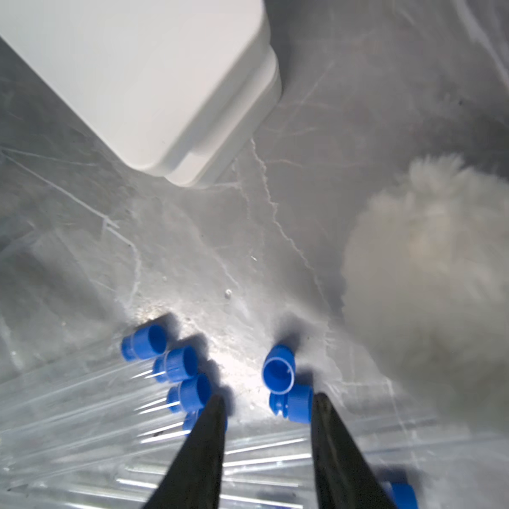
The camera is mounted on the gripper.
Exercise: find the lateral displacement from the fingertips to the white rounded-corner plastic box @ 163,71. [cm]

3 centimeters to the left, roughly.

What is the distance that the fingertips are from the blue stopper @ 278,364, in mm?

approx 42 millimeters

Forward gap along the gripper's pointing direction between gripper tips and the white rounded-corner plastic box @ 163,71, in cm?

4 centimeters in the pointing direction.

